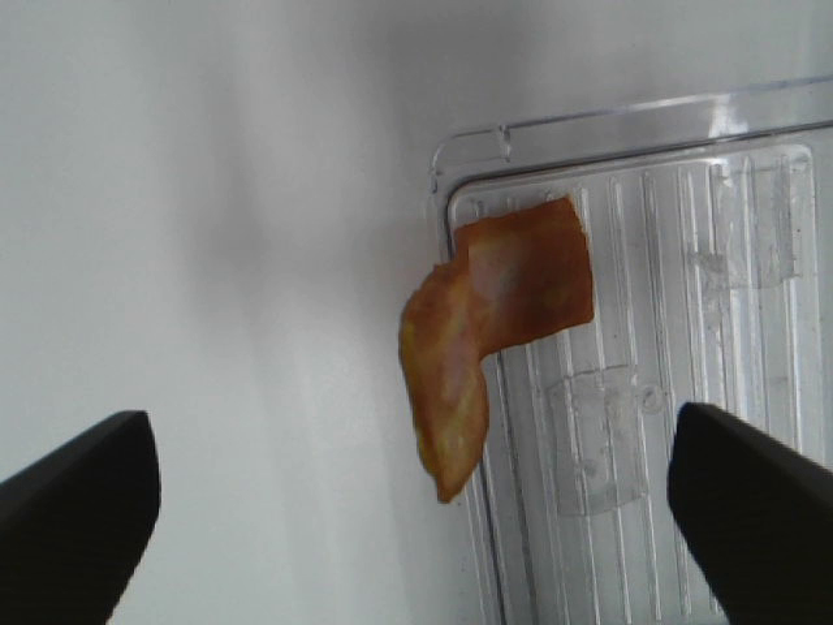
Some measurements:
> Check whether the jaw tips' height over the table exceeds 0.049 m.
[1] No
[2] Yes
2
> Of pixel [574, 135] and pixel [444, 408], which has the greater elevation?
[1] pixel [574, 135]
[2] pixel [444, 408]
2
